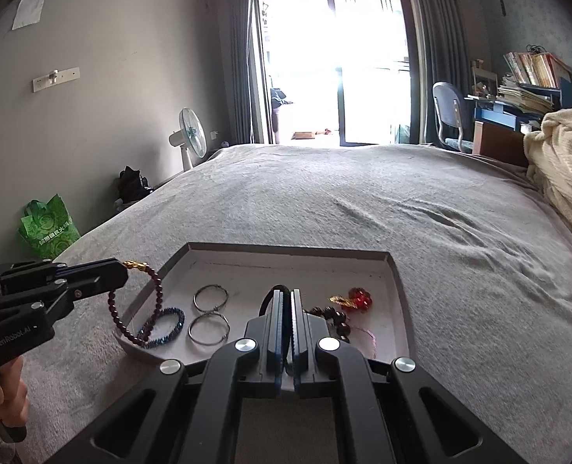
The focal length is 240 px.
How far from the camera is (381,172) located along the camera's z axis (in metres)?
0.681

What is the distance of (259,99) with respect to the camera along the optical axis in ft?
7.588

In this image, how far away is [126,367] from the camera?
18.7cm

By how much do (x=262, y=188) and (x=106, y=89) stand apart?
1.455m

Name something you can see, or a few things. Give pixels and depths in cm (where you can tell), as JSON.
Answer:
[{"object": "white fan", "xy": [189, 136], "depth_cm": 162.0}, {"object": "sliding glass door", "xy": [334, 74]}, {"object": "grey bedspread", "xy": [365, 203], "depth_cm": 50.6}]

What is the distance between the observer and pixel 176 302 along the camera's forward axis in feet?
0.924

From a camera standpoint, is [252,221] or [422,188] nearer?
[252,221]

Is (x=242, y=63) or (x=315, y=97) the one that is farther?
(x=315, y=97)

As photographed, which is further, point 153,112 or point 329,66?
point 329,66

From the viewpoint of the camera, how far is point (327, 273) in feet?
1.041

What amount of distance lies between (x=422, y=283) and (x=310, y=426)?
22.7cm

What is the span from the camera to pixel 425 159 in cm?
76.9

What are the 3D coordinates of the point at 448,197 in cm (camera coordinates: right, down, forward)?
(41.4, -9.1, 51.0)

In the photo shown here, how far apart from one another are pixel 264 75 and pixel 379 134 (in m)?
1.460

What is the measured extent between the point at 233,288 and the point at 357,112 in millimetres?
2632

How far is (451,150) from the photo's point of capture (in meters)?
1.171

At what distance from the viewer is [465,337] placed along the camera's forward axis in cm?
19.5

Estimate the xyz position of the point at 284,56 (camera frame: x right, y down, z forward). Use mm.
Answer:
(-9, -2144, 2362)
